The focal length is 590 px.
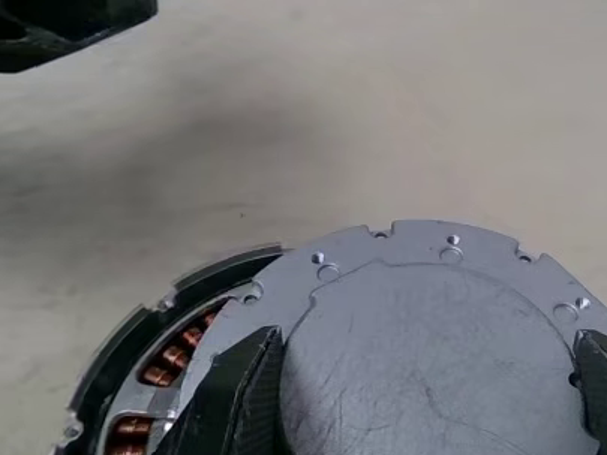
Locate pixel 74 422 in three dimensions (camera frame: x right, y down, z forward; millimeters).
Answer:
(-49, 42, 130)

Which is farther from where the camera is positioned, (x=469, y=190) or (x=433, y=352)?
(x=469, y=190)

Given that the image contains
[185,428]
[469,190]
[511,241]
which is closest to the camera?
[185,428]

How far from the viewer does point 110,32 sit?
11.3cm

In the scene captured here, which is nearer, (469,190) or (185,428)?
(185,428)

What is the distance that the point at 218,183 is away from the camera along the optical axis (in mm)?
190

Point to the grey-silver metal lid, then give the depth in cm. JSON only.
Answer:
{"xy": [426, 404], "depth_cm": 9.2}

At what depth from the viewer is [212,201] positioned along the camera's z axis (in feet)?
0.60

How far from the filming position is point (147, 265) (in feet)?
0.56

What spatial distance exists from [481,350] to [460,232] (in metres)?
0.03

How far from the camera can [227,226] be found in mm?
175

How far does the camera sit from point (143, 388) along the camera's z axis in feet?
0.44

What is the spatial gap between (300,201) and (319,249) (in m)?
0.06

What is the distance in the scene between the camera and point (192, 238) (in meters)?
0.17

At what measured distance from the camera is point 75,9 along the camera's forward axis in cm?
10.7

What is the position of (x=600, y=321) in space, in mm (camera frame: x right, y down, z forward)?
(54, 17, 103)

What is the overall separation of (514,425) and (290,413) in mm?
36

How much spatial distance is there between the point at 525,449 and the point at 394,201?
0.10 meters

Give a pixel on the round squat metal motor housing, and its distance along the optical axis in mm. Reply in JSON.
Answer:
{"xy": [140, 419], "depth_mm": 130}
